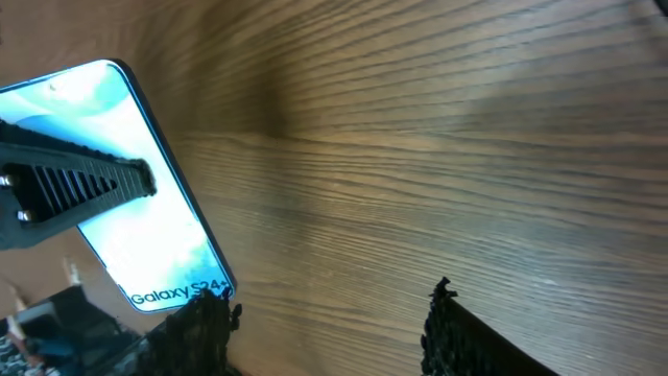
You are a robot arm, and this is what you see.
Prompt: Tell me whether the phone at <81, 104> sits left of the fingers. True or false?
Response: true

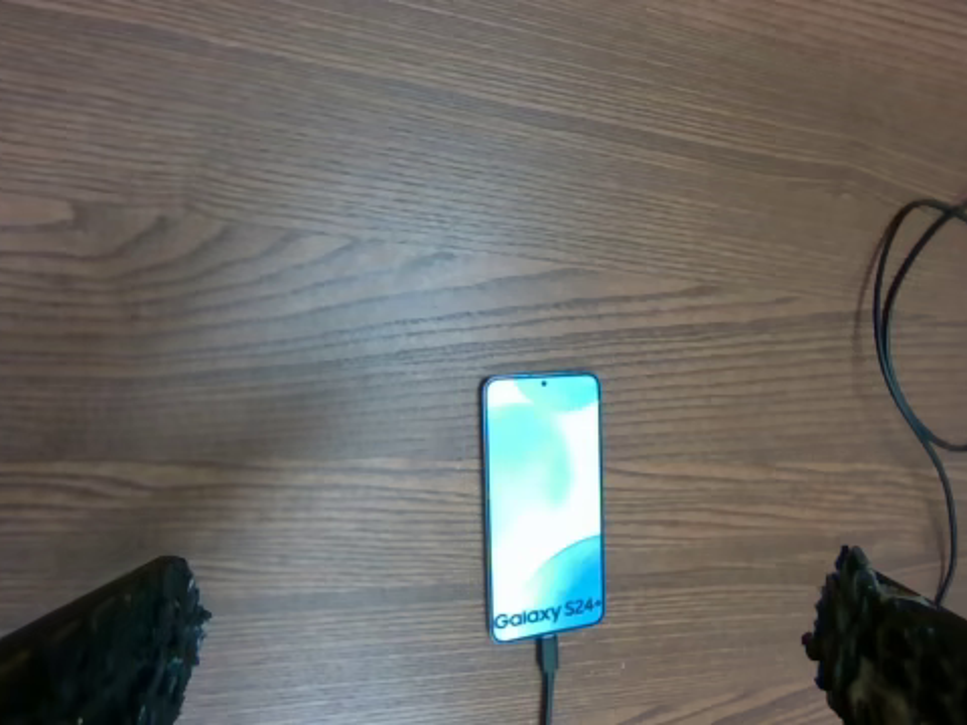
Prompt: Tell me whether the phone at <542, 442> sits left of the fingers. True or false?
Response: false

